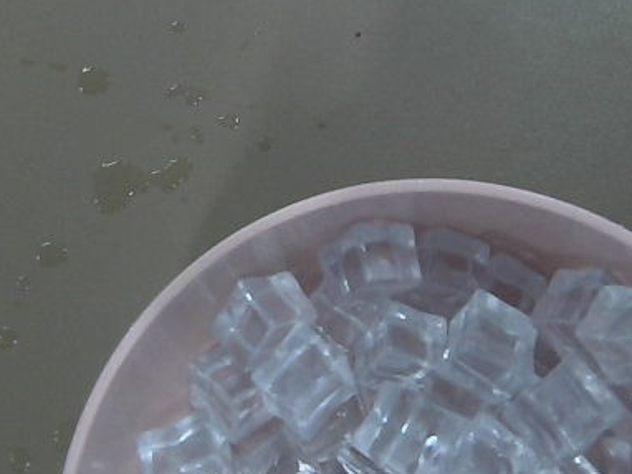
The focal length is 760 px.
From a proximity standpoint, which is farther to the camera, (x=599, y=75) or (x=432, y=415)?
(x=599, y=75)

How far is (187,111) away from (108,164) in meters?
0.04

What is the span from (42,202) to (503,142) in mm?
190

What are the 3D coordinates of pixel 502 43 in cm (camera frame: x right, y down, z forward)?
(7.3, -7.6, 29.3)

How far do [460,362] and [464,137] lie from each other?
0.10 metres

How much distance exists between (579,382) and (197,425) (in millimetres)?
116

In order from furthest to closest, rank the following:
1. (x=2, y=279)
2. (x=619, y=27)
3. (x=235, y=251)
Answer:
1. (x=2, y=279)
2. (x=619, y=27)
3. (x=235, y=251)

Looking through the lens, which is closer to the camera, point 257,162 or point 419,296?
point 419,296

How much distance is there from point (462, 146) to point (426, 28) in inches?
1.94

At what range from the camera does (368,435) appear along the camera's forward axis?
235 millimetres

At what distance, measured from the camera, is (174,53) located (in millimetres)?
316

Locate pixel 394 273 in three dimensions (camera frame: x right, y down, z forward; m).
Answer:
(0.024, 0.011, 0.233)

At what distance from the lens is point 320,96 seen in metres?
0.30

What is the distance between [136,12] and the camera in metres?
0.32

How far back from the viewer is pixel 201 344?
0.804 feet

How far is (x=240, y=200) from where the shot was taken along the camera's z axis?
30.9 cm

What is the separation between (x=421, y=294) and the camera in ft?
0.77

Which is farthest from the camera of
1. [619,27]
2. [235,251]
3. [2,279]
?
[2,279]

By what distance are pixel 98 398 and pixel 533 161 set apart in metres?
0.18

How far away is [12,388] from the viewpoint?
0.32 metres

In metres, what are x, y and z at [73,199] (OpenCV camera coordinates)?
(-0.100, -0.016, 0.321)

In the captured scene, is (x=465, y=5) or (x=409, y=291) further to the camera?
(x=465, y=5)

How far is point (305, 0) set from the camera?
307 millimetres
